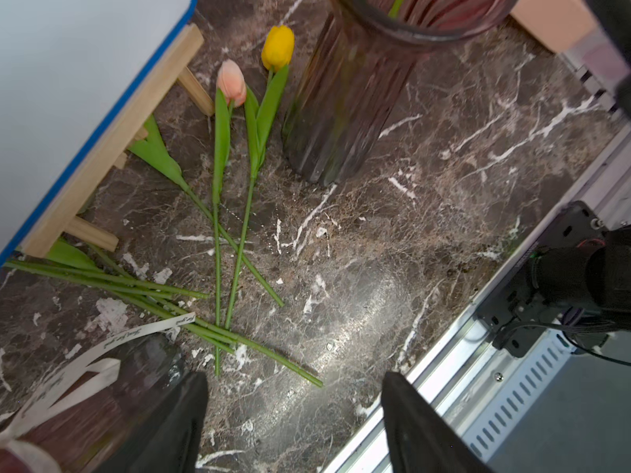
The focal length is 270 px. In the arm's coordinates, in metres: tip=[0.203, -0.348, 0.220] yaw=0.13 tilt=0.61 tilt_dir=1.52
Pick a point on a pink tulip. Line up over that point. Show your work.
Pink tulip: at (230, 83)
Spot straight below the gripper: (271, 307)
Offset right in the image ≈ -0.047 m
Offset up in the image ≈ 0.230 m
Image right, in the arm's axes = (cos(yaw), sin(yaw)) = (cos(0.13), sin(0.13)) = (0.992, 0.130)
Image up, in the arm's axes = (-sin(yaw), cos(yaw)) = (-0.130, 0.992)
Move = offset right · image right + offset up · image up = -0.047 · (0.992, 0.130) + 0.230 · (-0.130, 0.992) = (-0.077, 0.222) m
Goal = tip + move = (0.203, -0.348) + (-0.077, 0.222) = (0.126, -0.126) m
Distance to move = √((-0.077)² + 0.222²) = 0.235 m
Lined up already (within 0.02 m)? 0.235 ≥ 0.02, so no
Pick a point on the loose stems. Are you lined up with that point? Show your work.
Loose stems: at (152, 291)
Spot straight below the gripper: (271, 307)
Offset right in the image ≈ -0.130 m
Offset up in the image ≈ 0.018 m
Image right, in the arm's axes = (cos(yaw), sin(yaw)) = (cos(0.13), sin(0.13)) = (0.992, 0.130)
Image up, in the arm's axes = (-sin(yaw), cos(yaw)) = (-0.130, 0.992)
Move = offset right · image right + offset up · image up = -0.130 · (0.992, 0.130) + 0.018 · (-0.130, 0.992) = (-0.131, 0.001) m
Goal = tip + move = (0.203, -0.348) + (-0.131, 0.001) = (0.072, -0.347) m
Distance to move = √((-0.131)² + 0.001²) = 0.131 m
Lined up (within 0.02 m)? 0.131 ≥ 0.02, so no
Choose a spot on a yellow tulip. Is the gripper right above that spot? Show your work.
Yellow tulip: at (278, 45)
Spot straight below the gripper: (271, 307)
Offset right in the image ≈ 0.005 m
Offset up in the image ≈ 0.278 m
Image right, in the arm's axes = (cos(yaw), sin(yaw)) = (cos(0.13), sin(0.13)) = (0.992, 0.130)
Image up, in the arm's axes = (-sin(yaw), cos(yaw)) = (-0.130, 0.992)
Move = offset right · image right + offset up · image up = 0.005 · (0.992, 0.130) + 0.278 · (-0.130, 0.992) = (-0.031, 0.276) m
Goal = tip + move = (0.203, -0.348) + (-0.031, 0.276) = (0.172, -0.072) m
Distance to move = √((-0.031)² + 0.276²) = 0.278 m
Lined up (within 0.02 m)? 0.278 ≥ 0.02, so no
